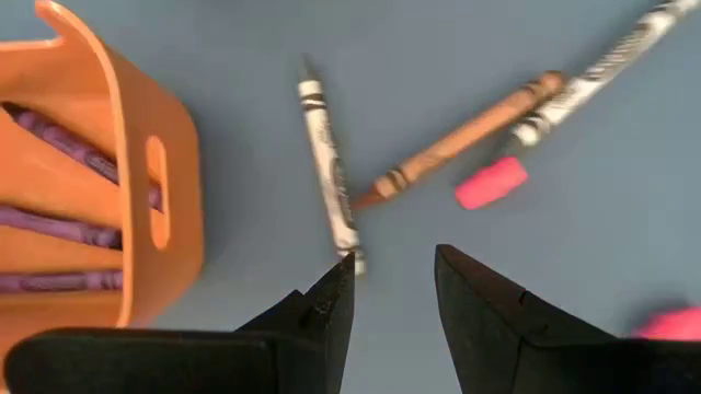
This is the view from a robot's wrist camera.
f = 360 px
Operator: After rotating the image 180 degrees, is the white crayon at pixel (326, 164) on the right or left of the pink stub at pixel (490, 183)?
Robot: Right
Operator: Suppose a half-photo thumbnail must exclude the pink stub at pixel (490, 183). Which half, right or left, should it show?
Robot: Left
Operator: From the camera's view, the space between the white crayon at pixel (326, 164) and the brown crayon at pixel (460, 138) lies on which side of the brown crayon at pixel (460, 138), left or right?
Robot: Left
